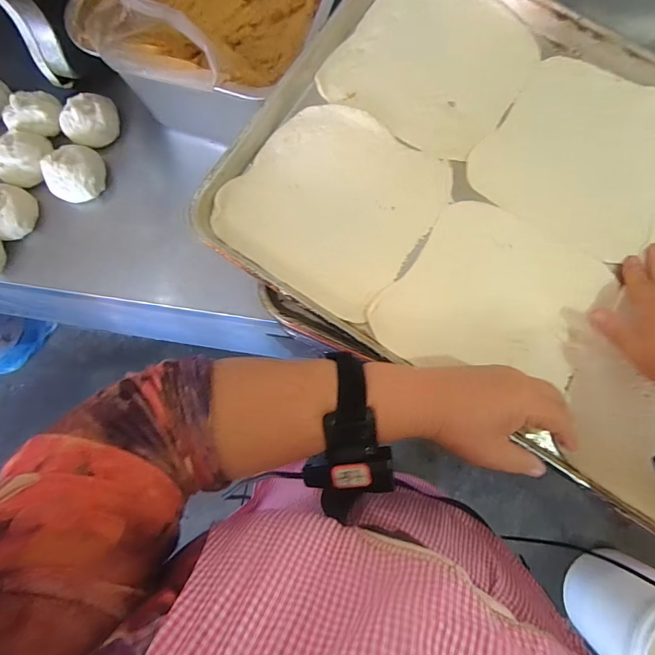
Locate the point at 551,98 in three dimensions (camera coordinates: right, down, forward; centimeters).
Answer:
(23.3, -23.8, 40.0)

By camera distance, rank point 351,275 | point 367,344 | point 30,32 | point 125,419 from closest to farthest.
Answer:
point 125,419 → point 367,344 → point 351,275 → point 30,32

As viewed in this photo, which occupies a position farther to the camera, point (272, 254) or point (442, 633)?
point (272, 254)

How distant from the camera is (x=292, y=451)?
0.892ft

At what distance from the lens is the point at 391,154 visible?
0.398 metres

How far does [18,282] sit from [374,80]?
0.533 meters

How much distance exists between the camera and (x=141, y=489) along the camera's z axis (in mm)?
217

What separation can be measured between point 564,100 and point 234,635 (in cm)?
51.8

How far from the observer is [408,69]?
1.351 feet

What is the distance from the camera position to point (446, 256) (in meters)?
0.384

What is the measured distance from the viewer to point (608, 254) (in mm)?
373

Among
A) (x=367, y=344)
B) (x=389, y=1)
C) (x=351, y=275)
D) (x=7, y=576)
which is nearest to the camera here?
(x=7, y=576)

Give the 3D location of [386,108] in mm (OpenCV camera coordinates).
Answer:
(63, -224, 405)

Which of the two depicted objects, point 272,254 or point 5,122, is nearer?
point 272,254

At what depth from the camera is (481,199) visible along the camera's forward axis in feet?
1.280

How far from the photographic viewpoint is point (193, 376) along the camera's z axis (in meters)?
0.262

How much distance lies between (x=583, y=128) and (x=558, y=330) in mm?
212

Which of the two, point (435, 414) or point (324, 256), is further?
point (324, 256)

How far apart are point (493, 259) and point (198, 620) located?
1.167 ft

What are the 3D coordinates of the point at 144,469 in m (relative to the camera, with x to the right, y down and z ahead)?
(-0.098, 0.077, 0.225)

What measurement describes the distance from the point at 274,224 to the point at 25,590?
31.9 centimetres

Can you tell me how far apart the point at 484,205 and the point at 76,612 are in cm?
41.4

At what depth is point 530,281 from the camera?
1.230 feet
